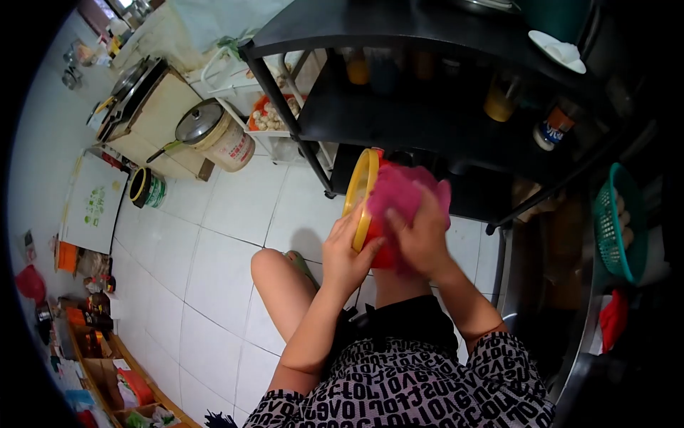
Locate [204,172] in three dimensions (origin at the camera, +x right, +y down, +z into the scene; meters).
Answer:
(-0.870, -0.245, 1.166)

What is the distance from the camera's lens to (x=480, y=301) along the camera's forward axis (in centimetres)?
28.4

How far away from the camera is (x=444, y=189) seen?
1.135 feet

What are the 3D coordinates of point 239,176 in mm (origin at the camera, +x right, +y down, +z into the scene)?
(-611, -205, 1189)

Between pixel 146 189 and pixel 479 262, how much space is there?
2.011 metres

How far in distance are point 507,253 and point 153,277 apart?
212.4 centimetres

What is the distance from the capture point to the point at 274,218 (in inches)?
41.63

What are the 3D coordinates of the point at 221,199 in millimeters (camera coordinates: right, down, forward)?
(-723, -73, 1161)

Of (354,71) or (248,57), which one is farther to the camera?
(354,71)

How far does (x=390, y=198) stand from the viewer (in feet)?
0.894

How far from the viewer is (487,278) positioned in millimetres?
807

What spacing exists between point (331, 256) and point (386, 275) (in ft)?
0.663

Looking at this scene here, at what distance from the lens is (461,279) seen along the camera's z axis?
277 millimetres

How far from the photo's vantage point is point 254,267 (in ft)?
1.692

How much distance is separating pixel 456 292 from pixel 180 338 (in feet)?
4.932

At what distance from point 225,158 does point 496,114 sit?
1.222 meters

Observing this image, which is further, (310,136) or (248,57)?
(310,136)

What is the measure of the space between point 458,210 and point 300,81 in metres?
0.908

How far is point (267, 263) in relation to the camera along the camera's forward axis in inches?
20.24

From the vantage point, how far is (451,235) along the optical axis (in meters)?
0.895
